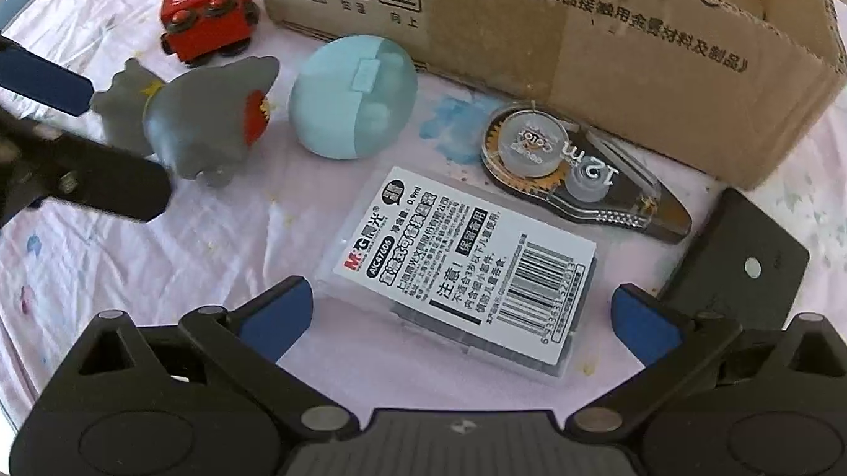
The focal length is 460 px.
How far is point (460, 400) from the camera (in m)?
0.131
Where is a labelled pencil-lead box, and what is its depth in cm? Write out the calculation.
Pixel: (473, 273)
Endpoints: (349, 218), (580, 312)
Apparent size = √((580 − 349)² + (312 − 218)²) = 249 px
Real size ≈ 8.3 cm
Distance = focal length × real size / apparent size = 460 × 8.3 / 249 = 15.3 cm
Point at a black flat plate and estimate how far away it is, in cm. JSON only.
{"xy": [745, 261], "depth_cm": 14.8}
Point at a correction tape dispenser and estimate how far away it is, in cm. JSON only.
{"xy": [572, 168], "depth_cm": 16.5}
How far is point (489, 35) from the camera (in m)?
0.166
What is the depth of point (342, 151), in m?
0.166
